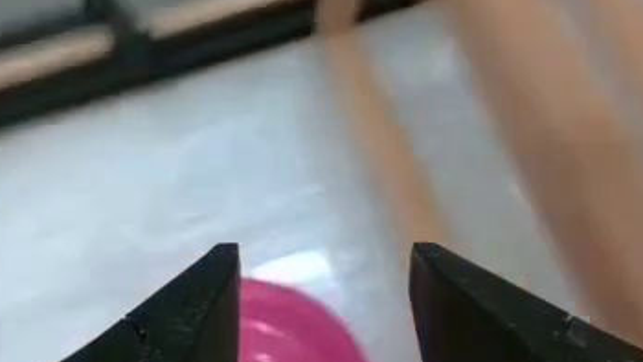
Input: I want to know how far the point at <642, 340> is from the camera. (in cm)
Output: 16.2
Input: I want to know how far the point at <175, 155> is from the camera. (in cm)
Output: 34.7
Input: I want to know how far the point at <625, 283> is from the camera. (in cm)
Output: 16.0
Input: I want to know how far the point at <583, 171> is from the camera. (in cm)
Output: 16.1
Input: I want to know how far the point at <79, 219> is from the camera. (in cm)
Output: 32.7
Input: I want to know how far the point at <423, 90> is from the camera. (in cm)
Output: 37.6
